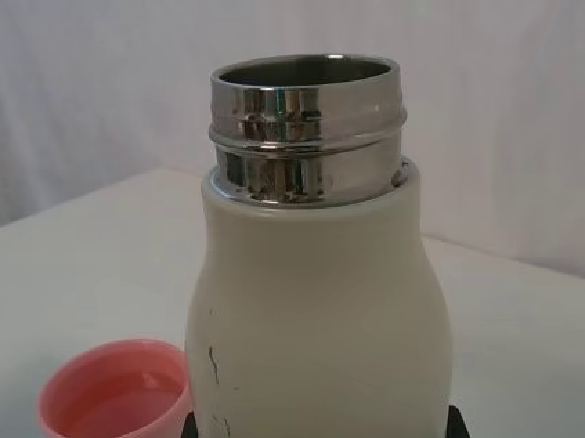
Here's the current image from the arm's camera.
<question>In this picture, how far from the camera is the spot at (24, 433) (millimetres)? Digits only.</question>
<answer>326</answer>
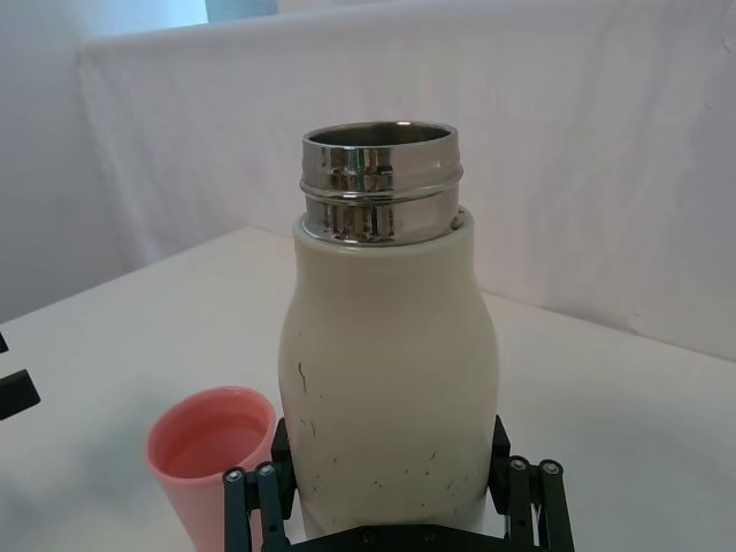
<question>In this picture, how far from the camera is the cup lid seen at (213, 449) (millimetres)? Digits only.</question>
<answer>270</answer>
